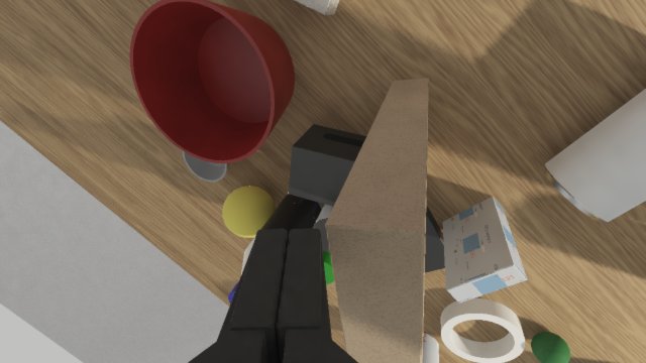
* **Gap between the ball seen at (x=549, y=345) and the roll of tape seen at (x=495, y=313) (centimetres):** 0.9
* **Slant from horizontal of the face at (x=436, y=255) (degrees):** 0
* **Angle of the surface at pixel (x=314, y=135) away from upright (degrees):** 0
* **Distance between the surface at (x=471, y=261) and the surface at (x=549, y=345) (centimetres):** 20.6
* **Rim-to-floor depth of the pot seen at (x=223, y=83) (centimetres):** 7.8
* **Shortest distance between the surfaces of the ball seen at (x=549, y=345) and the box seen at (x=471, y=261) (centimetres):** 17.6
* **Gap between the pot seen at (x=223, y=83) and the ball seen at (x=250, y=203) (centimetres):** 6.6
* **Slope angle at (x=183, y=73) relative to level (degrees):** 80
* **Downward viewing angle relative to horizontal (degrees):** 56
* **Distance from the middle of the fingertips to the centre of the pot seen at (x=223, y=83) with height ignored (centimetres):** 15.5
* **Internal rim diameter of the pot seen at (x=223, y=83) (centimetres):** 13.9
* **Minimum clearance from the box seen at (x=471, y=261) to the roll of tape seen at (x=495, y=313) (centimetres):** 10.9
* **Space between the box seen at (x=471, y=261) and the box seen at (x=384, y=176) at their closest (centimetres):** 4.5
